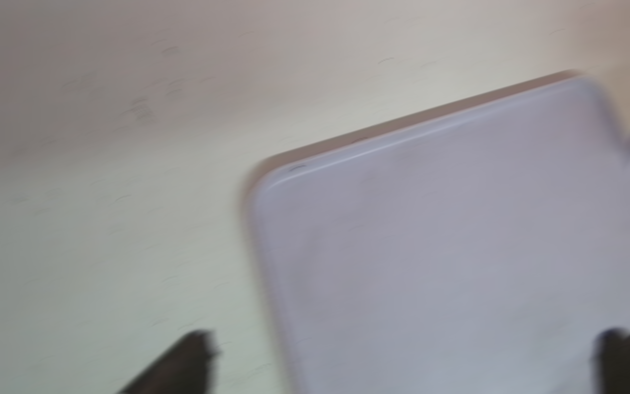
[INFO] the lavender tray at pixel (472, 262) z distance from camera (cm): 33.0
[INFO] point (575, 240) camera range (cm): 34.3
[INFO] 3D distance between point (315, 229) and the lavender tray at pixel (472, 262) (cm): 13.6
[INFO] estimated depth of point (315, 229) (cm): 32.2
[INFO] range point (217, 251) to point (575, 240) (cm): 31.3
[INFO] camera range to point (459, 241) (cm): 33.2
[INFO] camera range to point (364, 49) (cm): 35.4
